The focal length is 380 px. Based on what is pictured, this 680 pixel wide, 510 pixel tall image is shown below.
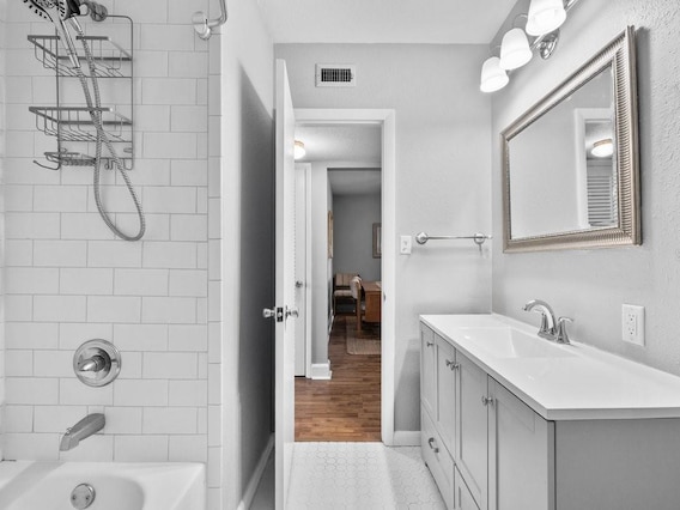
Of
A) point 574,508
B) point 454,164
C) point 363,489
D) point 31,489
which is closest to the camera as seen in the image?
point 574,508

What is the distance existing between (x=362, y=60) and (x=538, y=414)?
7.09 ft

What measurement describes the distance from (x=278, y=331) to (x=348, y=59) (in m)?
1.71

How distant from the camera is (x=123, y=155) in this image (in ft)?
4.52

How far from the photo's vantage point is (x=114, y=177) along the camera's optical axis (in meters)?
1.38

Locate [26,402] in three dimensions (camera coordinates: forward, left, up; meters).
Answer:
(1.39, 1.10, -0.52)

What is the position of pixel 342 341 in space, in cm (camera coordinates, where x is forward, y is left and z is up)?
(514, -4, -116)

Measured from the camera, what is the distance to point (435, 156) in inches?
91.1

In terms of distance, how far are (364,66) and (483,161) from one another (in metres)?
0.93

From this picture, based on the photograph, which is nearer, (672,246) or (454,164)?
(672,246)

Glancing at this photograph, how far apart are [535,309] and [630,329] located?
43 centimetres

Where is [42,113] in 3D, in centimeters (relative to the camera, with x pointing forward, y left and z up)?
(137, 104, 50)

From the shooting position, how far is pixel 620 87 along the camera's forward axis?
1197 mm

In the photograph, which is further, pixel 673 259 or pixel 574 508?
pixel 673 259

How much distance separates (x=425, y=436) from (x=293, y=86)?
2173 mm

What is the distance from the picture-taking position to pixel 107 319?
1.38 meters

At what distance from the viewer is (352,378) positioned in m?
3.56

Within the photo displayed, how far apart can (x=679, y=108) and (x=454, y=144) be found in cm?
135

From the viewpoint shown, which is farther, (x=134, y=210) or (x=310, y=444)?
(x=310, y=444)

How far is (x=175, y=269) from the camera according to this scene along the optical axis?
138cm

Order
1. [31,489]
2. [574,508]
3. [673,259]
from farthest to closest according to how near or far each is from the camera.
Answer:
[31,489], [673,259], [574,508]

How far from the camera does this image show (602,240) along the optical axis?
4.21 ft

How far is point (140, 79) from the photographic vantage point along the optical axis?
1.37 meters
